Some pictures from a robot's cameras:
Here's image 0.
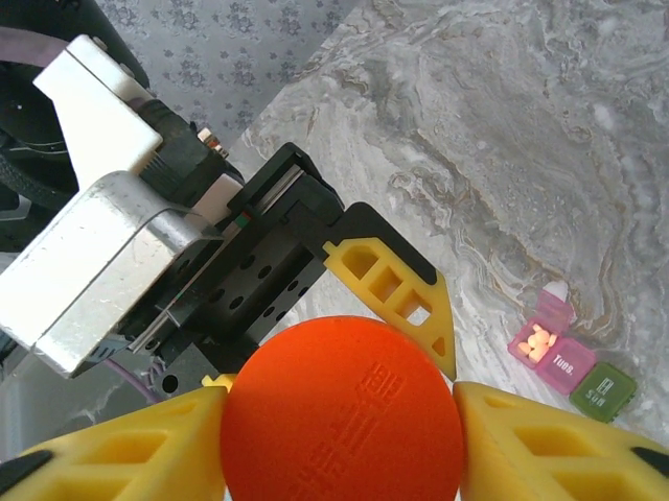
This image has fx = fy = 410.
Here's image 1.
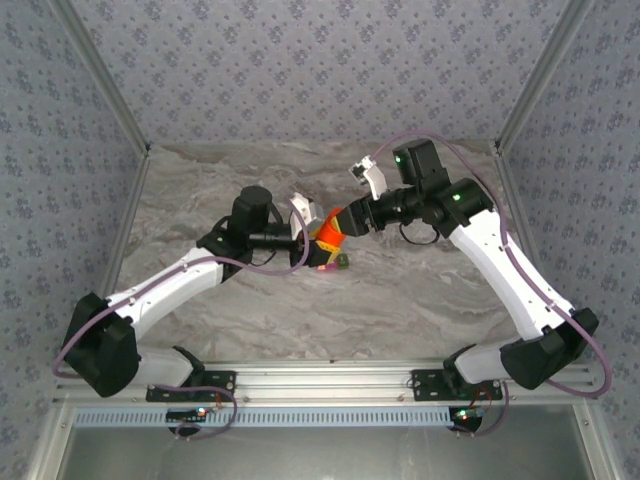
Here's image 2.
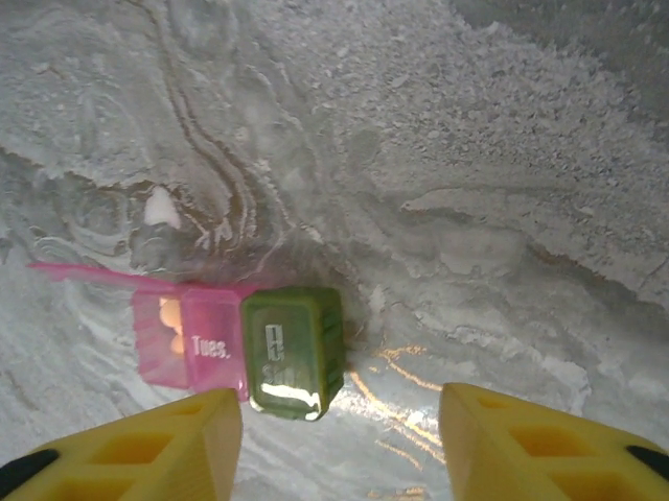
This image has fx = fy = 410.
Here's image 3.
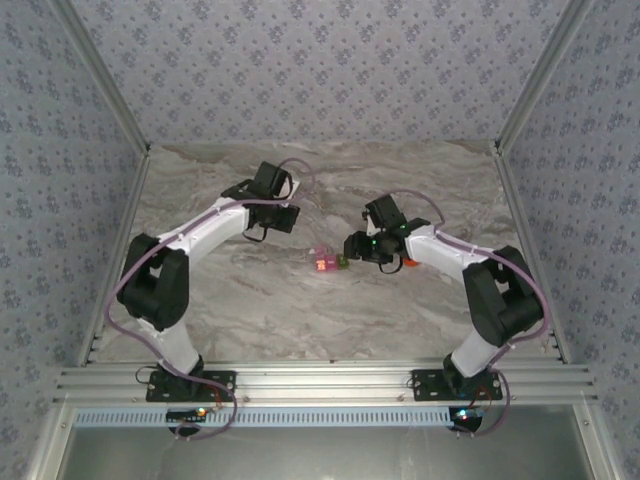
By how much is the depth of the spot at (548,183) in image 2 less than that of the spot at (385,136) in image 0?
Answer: 16.2 inches
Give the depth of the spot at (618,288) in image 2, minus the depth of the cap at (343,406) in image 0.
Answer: 1.2 inches
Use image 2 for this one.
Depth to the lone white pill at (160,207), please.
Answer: 7.1 inches
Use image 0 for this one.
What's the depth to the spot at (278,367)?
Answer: 3.2 inches
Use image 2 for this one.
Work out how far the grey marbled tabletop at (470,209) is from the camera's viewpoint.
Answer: 4.9 inches
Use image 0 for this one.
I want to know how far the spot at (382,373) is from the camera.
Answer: 3.1 inches
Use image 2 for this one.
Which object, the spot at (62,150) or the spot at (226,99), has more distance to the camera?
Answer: The spot at (62,150)
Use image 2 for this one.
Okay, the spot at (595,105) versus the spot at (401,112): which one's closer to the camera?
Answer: The spot at (595,105)
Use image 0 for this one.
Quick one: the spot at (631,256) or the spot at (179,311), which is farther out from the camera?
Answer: The spot at (631,256)
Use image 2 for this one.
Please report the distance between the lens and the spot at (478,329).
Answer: 5.0 inches
